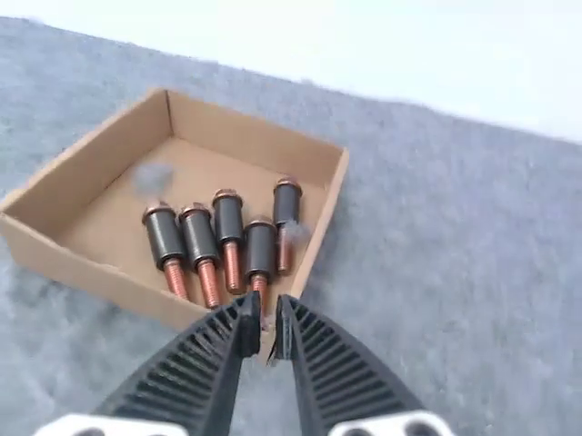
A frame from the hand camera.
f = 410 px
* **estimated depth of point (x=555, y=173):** 38.6 centimeters
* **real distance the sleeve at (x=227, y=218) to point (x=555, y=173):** 31.9 centimeters
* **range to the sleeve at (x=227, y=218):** 24.6 centimeters
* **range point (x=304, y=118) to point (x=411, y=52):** 13.0 centimeters
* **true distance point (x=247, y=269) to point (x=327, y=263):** 5.2 centimeters
